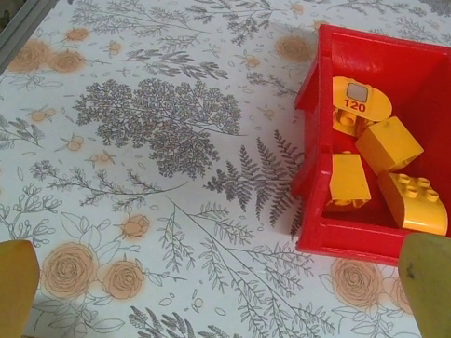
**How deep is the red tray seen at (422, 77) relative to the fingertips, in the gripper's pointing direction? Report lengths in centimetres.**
~24.4 cm.

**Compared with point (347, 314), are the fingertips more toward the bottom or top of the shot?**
Top.

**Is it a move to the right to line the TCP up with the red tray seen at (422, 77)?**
Yes.

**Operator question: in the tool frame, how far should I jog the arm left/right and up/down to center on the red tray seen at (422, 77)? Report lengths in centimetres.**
19.0 cm right, 3.4 cm down.

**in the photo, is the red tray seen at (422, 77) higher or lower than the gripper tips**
Higher.

